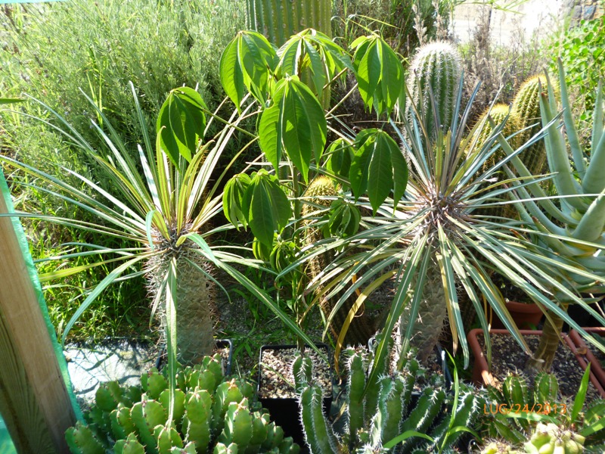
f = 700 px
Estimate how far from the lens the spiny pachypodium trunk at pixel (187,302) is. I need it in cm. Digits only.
138.9
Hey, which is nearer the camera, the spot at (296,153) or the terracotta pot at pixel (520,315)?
spot at (296,153)
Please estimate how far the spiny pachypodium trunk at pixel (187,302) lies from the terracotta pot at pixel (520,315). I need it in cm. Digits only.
83.9
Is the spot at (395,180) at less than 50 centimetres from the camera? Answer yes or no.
no
